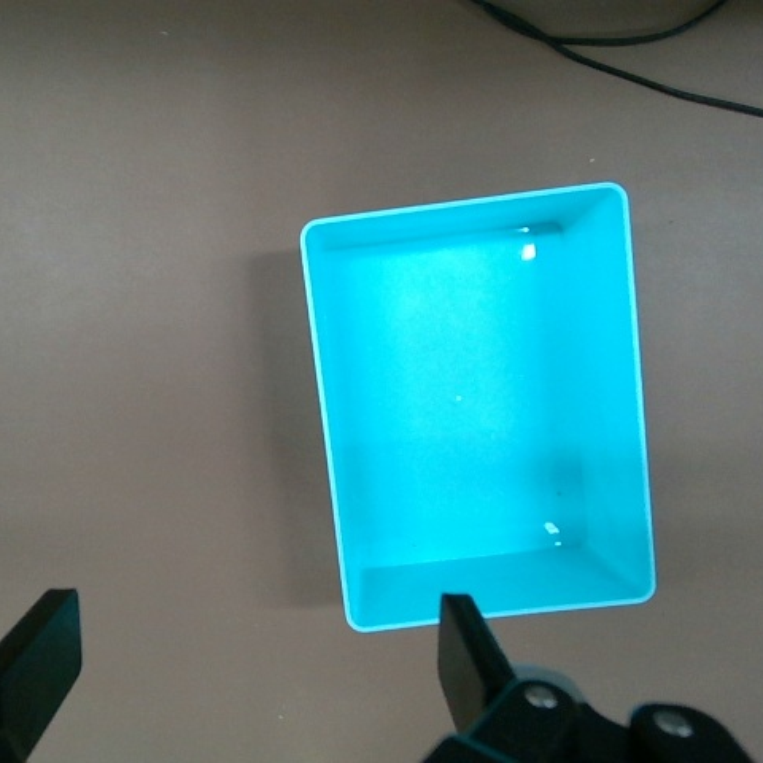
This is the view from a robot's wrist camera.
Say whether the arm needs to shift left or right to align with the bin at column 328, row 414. Right
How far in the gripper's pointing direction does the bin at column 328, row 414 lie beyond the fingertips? 32.2 centimetres
